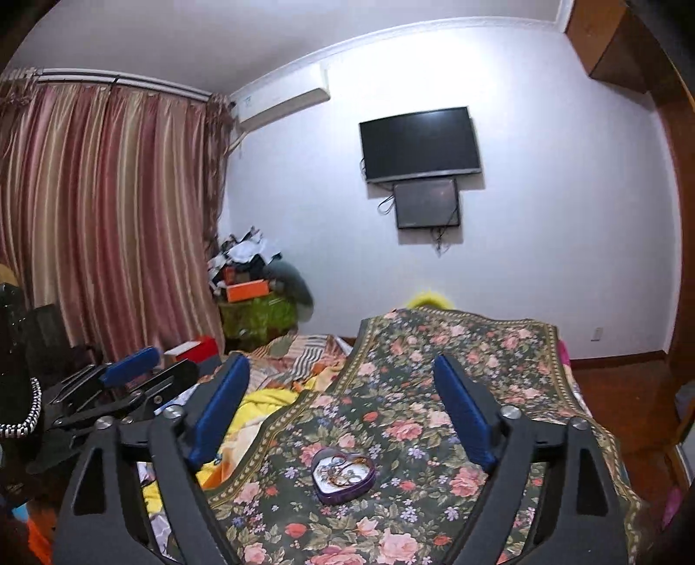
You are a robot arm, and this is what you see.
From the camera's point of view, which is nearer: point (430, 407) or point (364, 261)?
point (430, 407)
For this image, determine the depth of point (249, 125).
approx. 1.96 meters
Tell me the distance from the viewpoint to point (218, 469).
approx. 0.44 meters
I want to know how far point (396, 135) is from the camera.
approx. 1.46 meters
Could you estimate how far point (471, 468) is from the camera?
approx. 0.31 meters
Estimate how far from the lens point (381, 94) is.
approx. 1.48 meters
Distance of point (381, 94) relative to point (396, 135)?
approx. 0.38 meters
